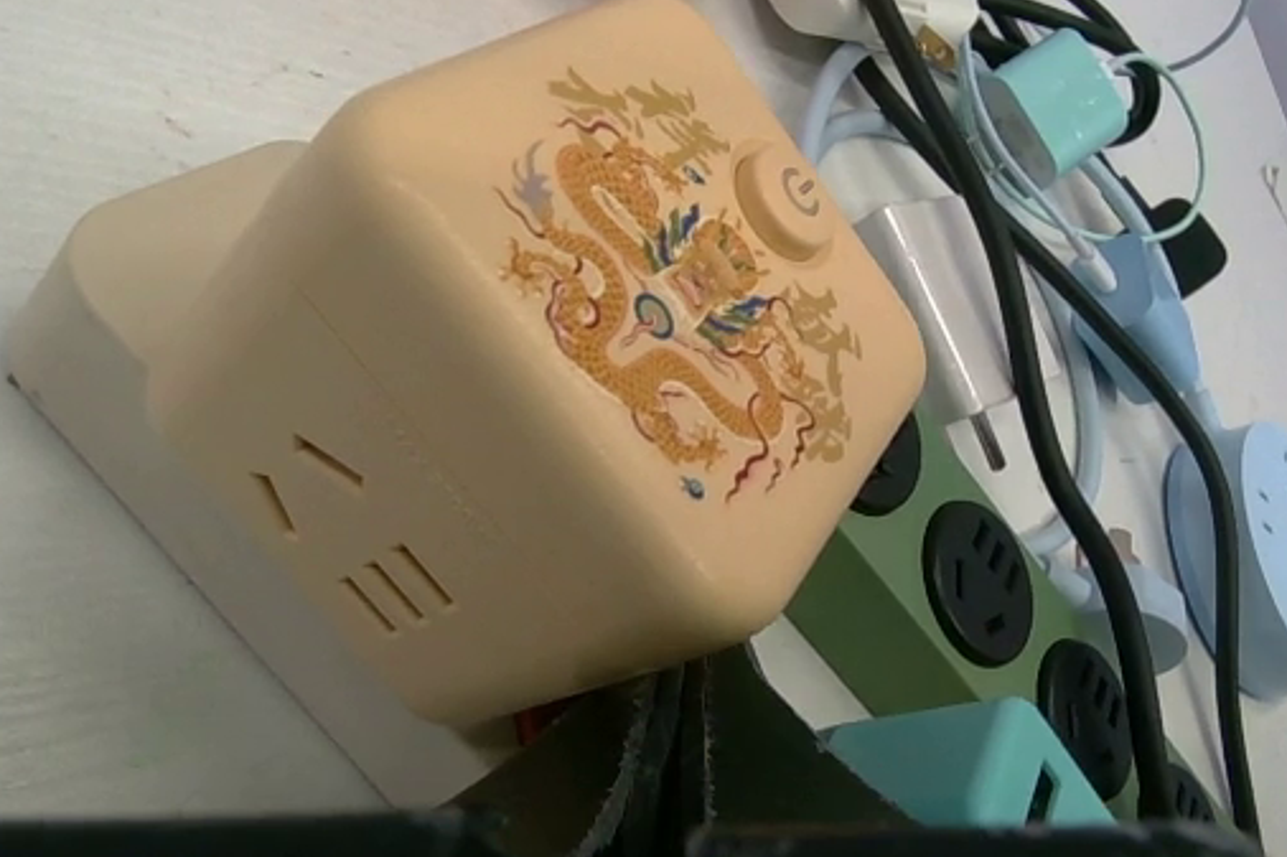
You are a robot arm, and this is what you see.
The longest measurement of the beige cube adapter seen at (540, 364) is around 9.9 centimetres.
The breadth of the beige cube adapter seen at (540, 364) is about 5.6 centimetres.
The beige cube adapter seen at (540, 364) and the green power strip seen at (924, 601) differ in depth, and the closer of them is the beige cube adapter.
